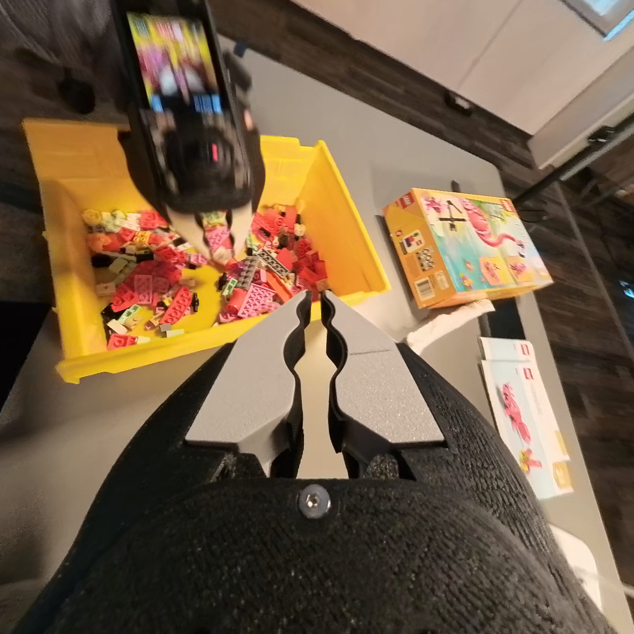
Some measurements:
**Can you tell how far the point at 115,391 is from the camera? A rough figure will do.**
About 26 centimeters.

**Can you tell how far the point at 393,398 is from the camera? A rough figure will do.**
About 8 centimeters.

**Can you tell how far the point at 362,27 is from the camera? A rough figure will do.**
About 205 centimeters.

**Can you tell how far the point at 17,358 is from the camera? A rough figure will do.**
About 27 centimeters.

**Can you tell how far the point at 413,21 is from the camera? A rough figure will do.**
About 201 centimeters.

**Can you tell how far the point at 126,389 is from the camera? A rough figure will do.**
About 26 centimeters.

